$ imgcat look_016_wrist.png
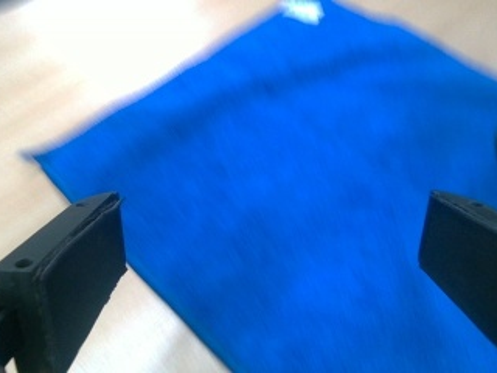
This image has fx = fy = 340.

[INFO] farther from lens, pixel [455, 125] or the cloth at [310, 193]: pixel [455, 125]
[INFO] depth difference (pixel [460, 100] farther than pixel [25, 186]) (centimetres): 7.1
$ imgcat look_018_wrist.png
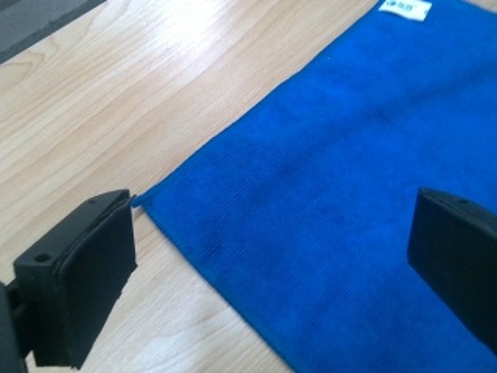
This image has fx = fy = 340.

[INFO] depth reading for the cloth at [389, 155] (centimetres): 20.8
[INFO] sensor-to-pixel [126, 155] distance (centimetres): 21.4
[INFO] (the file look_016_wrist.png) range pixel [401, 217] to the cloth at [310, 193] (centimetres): 5.5
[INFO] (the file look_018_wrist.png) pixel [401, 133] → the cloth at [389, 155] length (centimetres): 2.2
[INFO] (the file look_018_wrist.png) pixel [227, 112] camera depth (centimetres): 22.9
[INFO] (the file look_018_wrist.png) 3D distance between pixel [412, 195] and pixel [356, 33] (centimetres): 13.9
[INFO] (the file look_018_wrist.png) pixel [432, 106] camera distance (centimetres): 22.9
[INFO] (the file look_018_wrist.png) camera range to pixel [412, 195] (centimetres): 19.8
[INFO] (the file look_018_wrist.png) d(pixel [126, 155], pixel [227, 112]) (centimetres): 7.3
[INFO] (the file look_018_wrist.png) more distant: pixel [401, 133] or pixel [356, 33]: pixel [356, 33]
